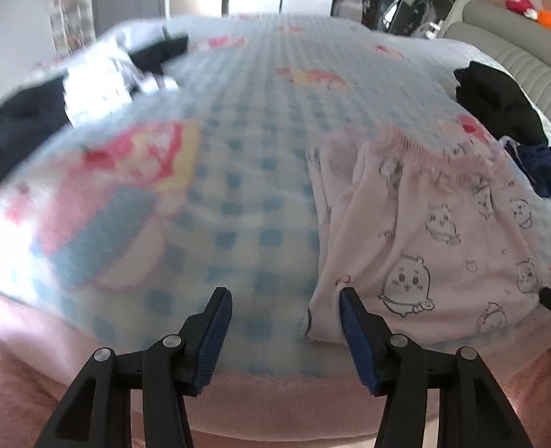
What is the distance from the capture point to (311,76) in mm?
368

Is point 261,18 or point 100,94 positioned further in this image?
point 261,18

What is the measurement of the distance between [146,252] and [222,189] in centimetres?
7.3

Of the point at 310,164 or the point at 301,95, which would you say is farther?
the point at 301,95

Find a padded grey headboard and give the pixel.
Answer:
(549, 69)

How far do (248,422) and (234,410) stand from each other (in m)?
0.010

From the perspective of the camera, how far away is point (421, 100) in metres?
0.377

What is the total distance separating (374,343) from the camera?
0.234ft

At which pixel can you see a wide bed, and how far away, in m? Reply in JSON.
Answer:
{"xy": [247, 94], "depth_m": 0.290}

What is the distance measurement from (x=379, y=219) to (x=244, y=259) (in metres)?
0.084

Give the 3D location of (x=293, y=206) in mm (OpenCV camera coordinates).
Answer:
(12, -12, 171)

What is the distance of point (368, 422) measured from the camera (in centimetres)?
10.0

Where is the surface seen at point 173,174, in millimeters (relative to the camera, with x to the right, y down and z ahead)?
(-78, -38, 175)

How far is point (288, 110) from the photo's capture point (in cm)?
26.5

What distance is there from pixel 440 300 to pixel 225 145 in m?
0.203

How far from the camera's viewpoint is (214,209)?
6.42 inches

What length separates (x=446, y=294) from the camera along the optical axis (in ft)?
0.413

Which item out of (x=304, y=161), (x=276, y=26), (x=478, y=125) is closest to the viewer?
(x=304, y=161)

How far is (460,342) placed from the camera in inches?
4.58
